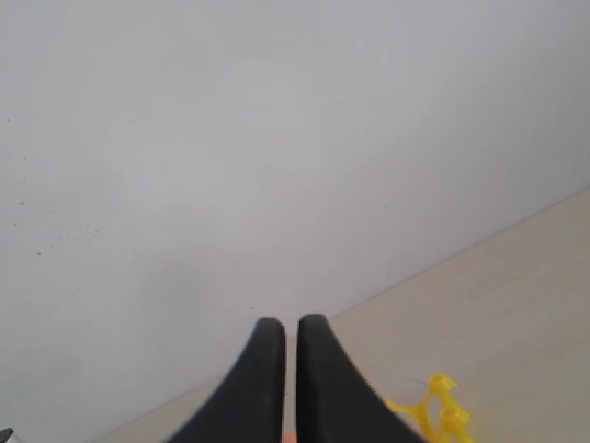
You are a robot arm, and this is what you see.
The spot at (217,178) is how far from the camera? 67.7 cm.
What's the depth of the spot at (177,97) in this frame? 64.1 cm.
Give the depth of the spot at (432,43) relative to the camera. 59.5 cm.
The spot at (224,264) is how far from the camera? 72.3 cm.
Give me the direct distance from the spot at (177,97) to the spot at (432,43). 30.0 cm.
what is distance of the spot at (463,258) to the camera 67.5 cm.
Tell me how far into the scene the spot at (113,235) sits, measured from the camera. 72.1 cm.
